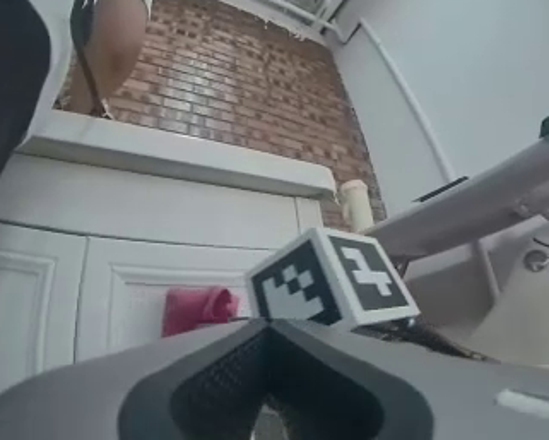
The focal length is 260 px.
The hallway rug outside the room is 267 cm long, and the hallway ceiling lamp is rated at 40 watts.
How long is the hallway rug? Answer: 267 cm
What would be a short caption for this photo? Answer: Gripper near a marker cube
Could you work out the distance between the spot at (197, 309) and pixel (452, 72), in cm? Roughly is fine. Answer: From the spot at (197, 309) to pixel (452, 72) it is 149 cm.
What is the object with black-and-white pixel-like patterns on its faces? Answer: It is a cube with fiducial markers on its sides.
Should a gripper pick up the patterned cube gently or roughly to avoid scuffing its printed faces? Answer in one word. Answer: Gently
